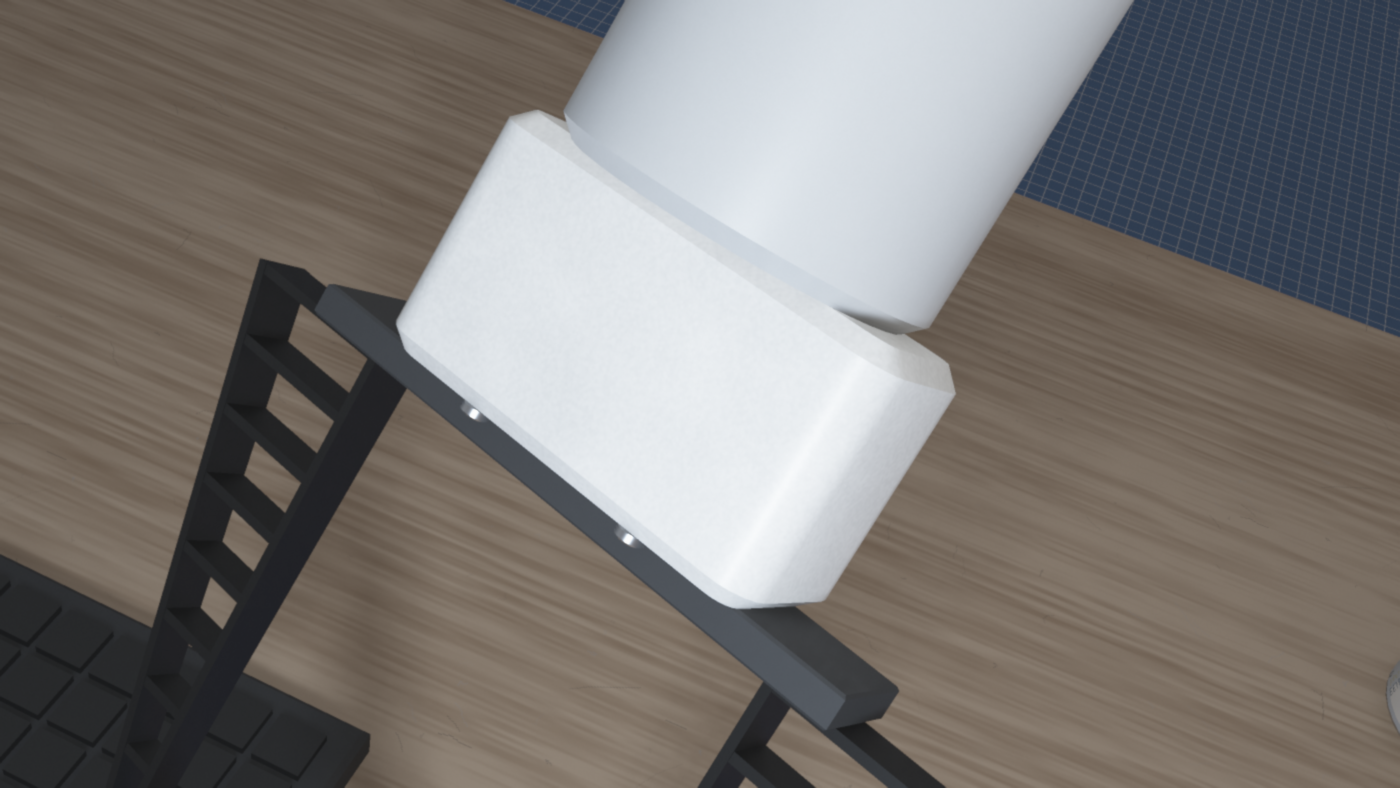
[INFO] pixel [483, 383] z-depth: 0.247m
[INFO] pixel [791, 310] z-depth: 0.224m
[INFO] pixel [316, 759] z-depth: 0.489m
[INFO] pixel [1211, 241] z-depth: 2.262m
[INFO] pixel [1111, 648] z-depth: 0.593m
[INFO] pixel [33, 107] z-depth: 0.695m
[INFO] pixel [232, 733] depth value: 0.487m
